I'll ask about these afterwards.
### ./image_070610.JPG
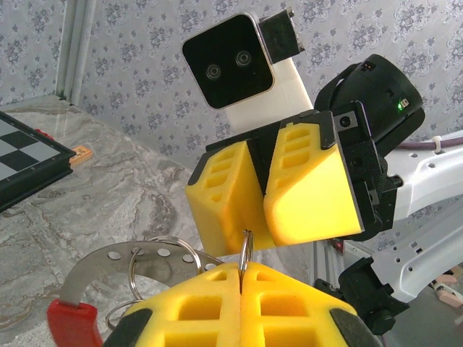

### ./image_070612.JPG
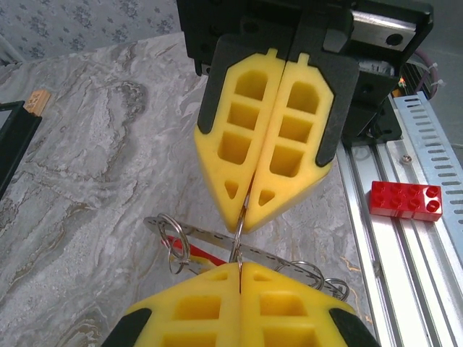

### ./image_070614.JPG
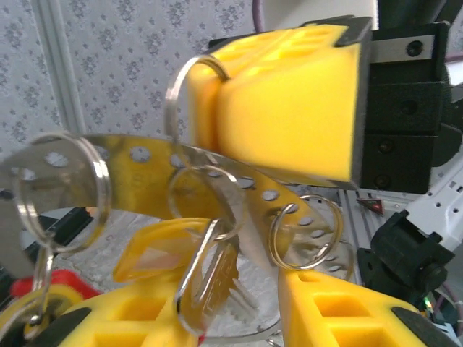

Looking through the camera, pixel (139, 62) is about 67.3 centimeters away.
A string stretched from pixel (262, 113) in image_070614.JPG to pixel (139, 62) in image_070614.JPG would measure 70.1 centimeters.
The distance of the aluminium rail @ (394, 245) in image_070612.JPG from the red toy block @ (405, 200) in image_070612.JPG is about 4.8 centimeters.
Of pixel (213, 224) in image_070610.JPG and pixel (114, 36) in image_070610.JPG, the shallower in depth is pixel (213, 224) in image_070610.JPG.
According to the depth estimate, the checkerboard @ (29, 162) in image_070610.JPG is 43.5 centimeters from the camera.
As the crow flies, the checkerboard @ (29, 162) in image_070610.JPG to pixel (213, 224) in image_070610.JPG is 45.9 centimeters.
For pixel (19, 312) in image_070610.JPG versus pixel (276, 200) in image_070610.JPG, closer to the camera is pixel (276, 200) in image_070610.JPG.
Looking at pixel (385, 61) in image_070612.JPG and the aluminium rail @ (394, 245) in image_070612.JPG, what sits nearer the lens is pixel (385, 61) in image_070612.JPG.
